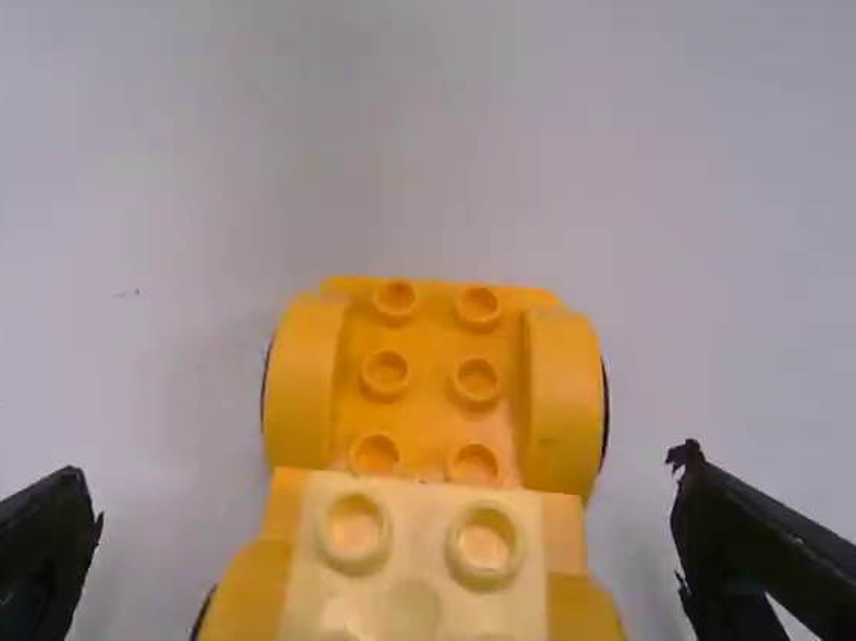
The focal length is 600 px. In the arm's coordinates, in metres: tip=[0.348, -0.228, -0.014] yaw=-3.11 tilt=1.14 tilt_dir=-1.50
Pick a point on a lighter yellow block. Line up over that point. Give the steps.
Lighter yellow block: at (415, 567)
Going straight down, the gripper lands at: (384, 497)
Gap right in the image ~ 0.005 m
Gap up in the image ~ -0.014 m
Image right, in the arm's axes = (cos(yaw), sin(yaw)) = (cos(-3.11), sin(-3.11)) = (-1.000, -0.032)
Image up, in the arm's axes = (-sin(yaw), cos(yaw)) = (0.032, -1.000)
Move = gap right * image right + gap up * image up = 0.005 * (-1.000, -0.032) + (-0.014) * (0.032, -1.000) = (-0.005, 0.014) m
Goal = tip + move = (0.348, -0.228) + (-0.005, 0.014) = (0.343, -0.214) m
Distance to move = sqrt((-0.005)**2 + 0.014**2) = 0.015 m
Lined up before the move (within 0.02 m)? 0.015 < 0.02, so yes
